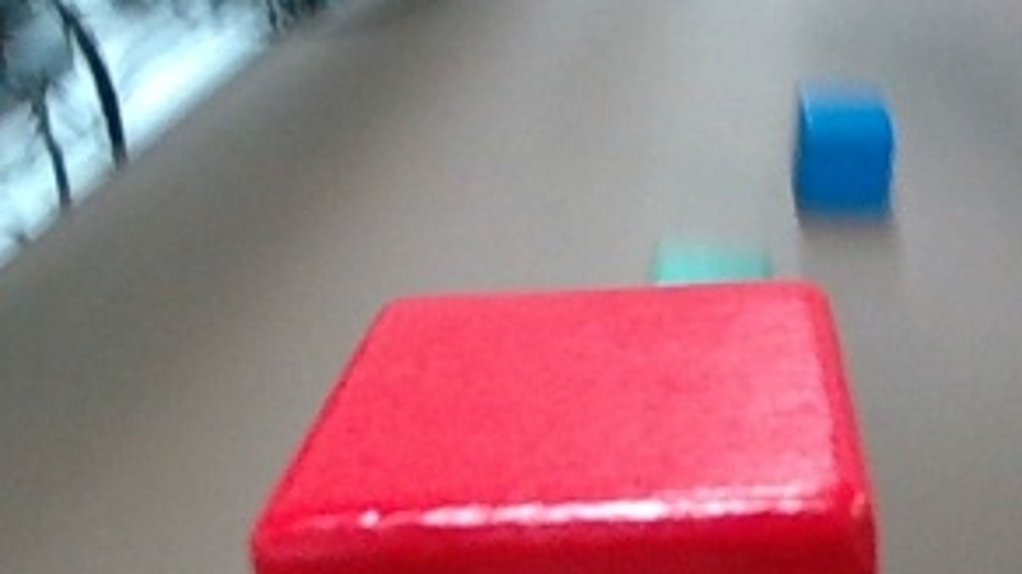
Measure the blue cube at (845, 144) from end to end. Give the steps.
Actual size ≈ 6.7 cm
Edge pixels: (845, 89), (845, 215)
Size in the image = 215 - 89 = 126 px
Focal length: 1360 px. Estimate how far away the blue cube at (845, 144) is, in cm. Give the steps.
Depth = focal length · actual size / size in the image = 1360 · 6.7 / 126 = 72.3 cm
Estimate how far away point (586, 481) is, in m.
0.110
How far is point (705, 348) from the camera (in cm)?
13.5
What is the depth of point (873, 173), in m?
0.713
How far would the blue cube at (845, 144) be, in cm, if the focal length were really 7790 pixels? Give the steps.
Depth = focal length · actual size / size in the image = 7790 · 6.7 / 126 = 414.2 cm
